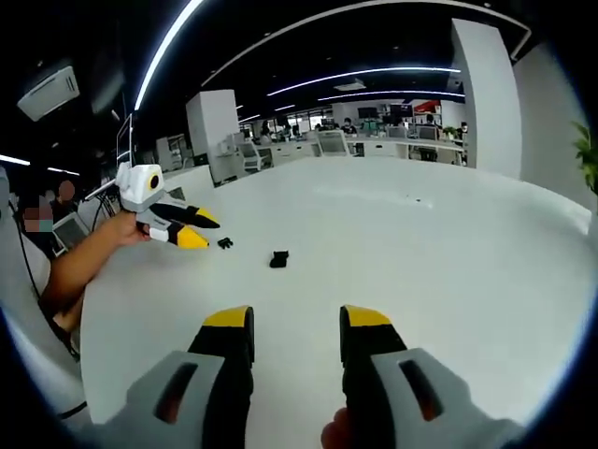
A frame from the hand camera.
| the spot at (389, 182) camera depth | 49.4 centimetres |
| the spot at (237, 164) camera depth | 376.3 centimetres |
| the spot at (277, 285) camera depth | 20.9 centimetres |
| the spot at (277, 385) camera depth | 10.5 centimetres |
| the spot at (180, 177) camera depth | 178.7 centimetres |
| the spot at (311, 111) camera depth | 470.8 centimetres |
